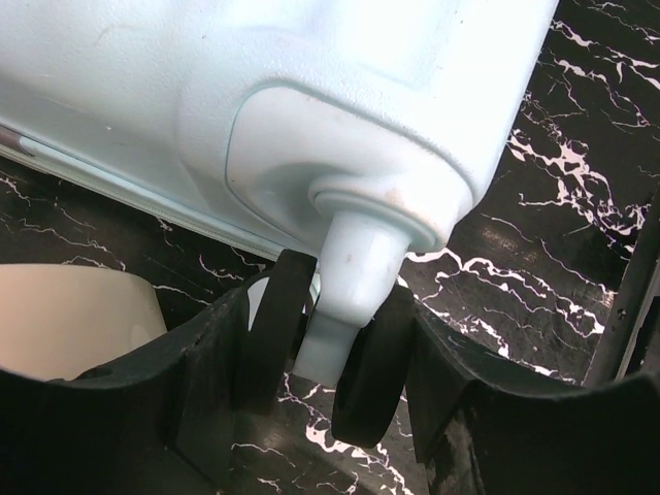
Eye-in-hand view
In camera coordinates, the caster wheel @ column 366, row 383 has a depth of 114 millimeters.
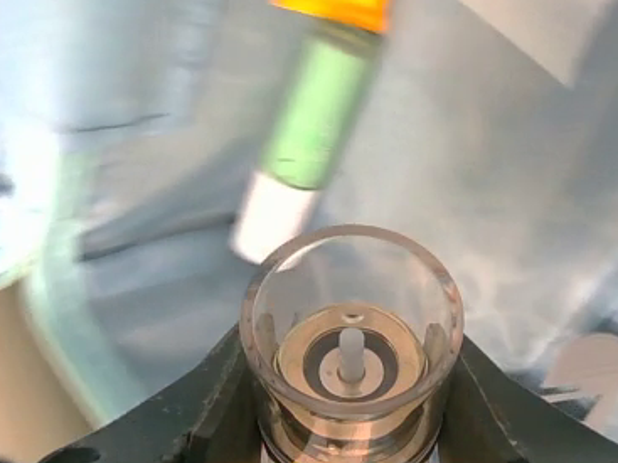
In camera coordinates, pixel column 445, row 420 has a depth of 113 millimeters.
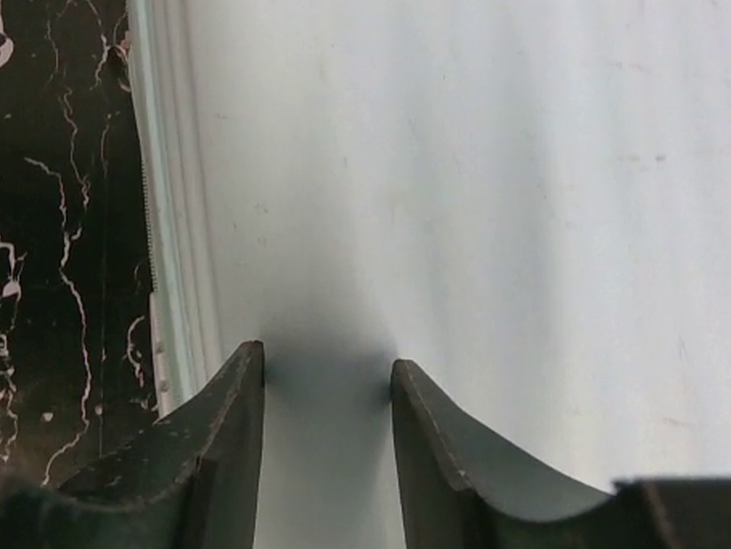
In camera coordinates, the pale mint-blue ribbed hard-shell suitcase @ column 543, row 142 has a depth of 153 millimeters.
